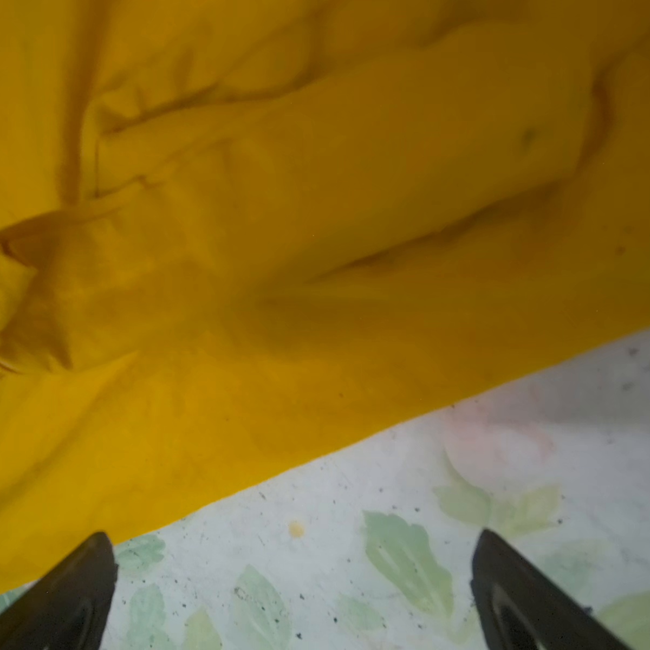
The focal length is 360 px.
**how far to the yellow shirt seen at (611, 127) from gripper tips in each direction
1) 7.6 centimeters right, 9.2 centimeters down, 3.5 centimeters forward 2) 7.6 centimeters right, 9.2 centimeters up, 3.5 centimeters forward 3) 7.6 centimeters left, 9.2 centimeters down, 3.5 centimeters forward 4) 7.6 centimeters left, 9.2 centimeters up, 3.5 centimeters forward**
2) 7.6 centimeters right, 9.2 centimeters up, 3.5 centimeters forward

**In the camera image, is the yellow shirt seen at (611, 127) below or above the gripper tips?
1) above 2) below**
1) above

